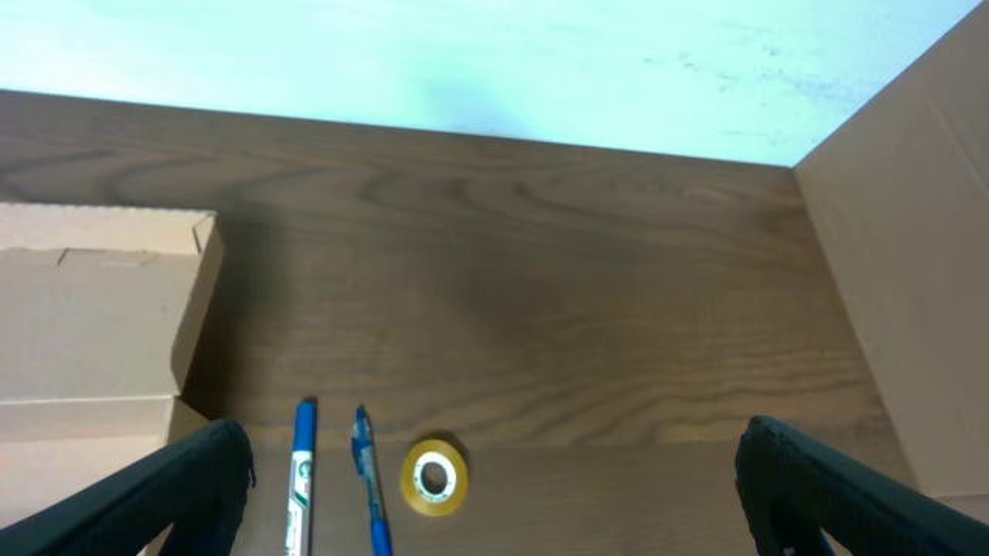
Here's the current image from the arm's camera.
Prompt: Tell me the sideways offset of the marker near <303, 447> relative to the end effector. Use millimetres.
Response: Left by 149 mm

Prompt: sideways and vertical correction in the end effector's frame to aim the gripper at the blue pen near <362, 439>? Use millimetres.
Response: Left by 107 mm / down by 223 mm

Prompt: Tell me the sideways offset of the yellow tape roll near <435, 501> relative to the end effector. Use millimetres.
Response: Left by 45 mm

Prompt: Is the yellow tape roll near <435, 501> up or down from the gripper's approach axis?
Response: Down

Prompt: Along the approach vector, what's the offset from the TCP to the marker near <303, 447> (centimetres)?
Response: About 23.0 cm

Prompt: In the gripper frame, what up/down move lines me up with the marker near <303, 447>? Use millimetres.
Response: Down by 216 mm

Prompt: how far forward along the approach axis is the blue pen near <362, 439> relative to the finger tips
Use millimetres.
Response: About 247 mm

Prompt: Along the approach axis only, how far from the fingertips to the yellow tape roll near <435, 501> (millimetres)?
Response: About 211 mm

